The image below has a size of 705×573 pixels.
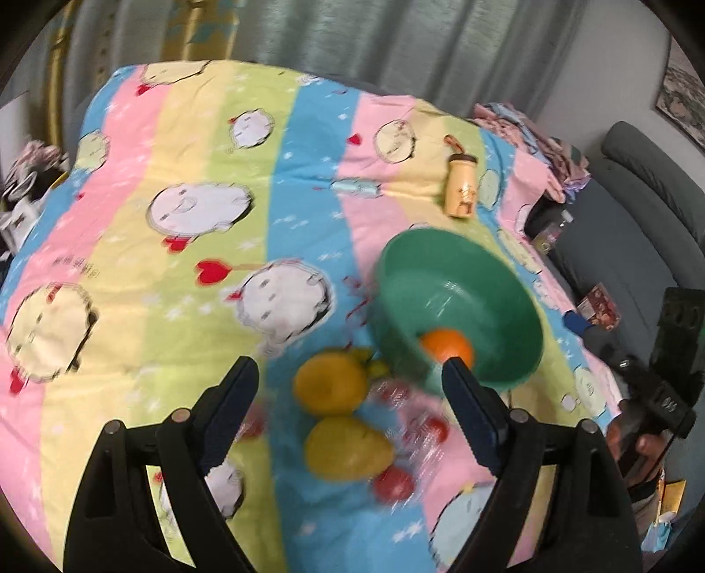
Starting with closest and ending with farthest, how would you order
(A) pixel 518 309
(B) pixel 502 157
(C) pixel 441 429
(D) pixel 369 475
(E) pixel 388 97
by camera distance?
(D) pixel 369 475, (C) pixel 441 429, (A) pixel 518 309, (E) pixel 388 97, (B) pixel 502 157

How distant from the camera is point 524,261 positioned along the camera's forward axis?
0.560 m

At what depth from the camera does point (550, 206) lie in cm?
69.3

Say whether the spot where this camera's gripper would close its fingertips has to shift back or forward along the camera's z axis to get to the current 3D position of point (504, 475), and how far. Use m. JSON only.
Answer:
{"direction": "back", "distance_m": 0.085}

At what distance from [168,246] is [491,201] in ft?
2.353

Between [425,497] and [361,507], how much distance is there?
58 millimetres

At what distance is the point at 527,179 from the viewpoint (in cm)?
58.5

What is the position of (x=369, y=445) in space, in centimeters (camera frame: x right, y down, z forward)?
(1.1, 10.5, 16.0)

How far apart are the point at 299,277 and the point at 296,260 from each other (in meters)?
0.029

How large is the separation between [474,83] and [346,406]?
1243mm

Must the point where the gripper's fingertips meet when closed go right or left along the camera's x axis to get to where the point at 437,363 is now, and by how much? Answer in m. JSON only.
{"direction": "right", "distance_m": 0.064}

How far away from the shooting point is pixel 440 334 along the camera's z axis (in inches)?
9.63

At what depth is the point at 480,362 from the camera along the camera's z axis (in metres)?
0.295

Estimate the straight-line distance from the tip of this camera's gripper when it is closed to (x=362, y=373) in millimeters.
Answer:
83

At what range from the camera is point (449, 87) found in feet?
2.718

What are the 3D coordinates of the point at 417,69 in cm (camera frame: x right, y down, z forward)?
(23.6, -80.1, 72.8)

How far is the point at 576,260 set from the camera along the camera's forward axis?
0.594 m

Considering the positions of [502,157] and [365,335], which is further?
[502,157]

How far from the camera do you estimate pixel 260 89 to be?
0.365 meters

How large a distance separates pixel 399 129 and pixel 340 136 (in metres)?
0.117

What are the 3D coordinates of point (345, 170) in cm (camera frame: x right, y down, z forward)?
(-1.6, -22.7, 48.8)

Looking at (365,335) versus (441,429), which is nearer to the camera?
(441,429)

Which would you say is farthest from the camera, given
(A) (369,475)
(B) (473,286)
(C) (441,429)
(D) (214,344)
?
(B) (473,286)

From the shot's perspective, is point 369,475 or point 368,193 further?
point 368,193

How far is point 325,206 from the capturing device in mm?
427

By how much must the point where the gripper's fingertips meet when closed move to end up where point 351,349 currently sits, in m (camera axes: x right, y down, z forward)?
(-0.001, 0.024, 0.126)

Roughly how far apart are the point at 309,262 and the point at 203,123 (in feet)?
1.086
